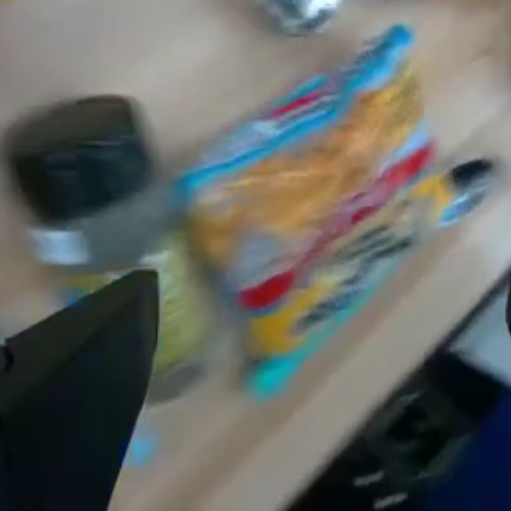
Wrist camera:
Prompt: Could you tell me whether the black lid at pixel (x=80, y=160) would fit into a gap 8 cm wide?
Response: Yep

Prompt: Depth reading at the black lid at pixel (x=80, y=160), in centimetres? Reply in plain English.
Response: Maybe 16.6 cm.

